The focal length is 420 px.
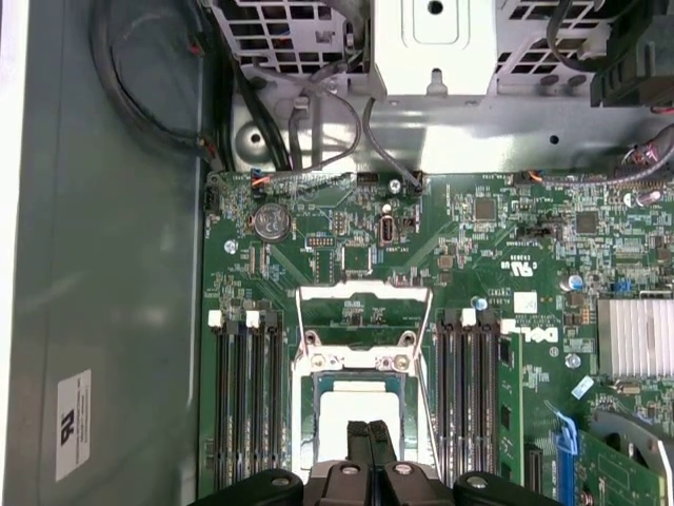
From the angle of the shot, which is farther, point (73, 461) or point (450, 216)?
point (450, 216)

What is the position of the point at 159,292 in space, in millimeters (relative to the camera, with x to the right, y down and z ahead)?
(-82, 16, 194)

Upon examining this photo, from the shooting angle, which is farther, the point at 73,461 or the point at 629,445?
the point at 629,445

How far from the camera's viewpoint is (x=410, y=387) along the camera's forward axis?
23.2cm

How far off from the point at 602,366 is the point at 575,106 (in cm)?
15.6

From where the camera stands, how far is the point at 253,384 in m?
0.23

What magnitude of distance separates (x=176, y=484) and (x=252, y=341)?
83 millimetres

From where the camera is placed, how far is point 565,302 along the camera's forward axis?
23.5 centimetres

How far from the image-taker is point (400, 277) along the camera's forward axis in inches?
9.39

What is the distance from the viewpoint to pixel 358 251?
24.0 cm

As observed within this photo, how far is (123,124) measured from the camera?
0.519 feet

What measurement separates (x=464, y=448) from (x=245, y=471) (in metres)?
0.12

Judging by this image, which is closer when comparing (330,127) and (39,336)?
(39,336)

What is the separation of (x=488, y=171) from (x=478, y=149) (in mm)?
15

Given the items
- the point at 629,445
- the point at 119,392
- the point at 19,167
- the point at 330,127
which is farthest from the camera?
the point at 330,127

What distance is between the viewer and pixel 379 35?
0.528 feet

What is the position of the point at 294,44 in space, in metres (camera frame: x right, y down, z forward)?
(-0.022, -0.114, 0.220)

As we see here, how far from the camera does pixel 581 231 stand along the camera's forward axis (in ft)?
0.78

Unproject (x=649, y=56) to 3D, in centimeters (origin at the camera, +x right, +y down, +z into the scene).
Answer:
(12.7, -8.2, 16.7)

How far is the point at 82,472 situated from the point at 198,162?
161 millimetres

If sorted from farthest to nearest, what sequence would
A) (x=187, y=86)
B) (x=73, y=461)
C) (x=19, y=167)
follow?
(x=187, y=86) → (x=73, y=461) → (x=19, y=167)

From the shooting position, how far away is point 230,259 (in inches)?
9.49

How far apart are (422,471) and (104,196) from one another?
13.6 cm
